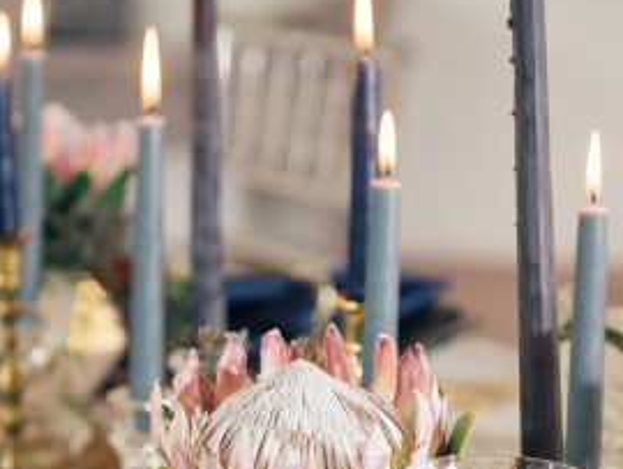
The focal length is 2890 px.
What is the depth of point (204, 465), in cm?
115.2
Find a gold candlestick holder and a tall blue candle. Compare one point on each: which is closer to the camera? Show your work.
Gold candlestick holder: pixel (8, 340), depth ≈ 155.7 cm
Tall blue candle: pixel (148, 234), depth ≈ 140.3 cm
Comparison: 140.3 < 155.7
Closer: tall blue candle
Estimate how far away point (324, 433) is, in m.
1.140
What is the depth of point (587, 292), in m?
1.235
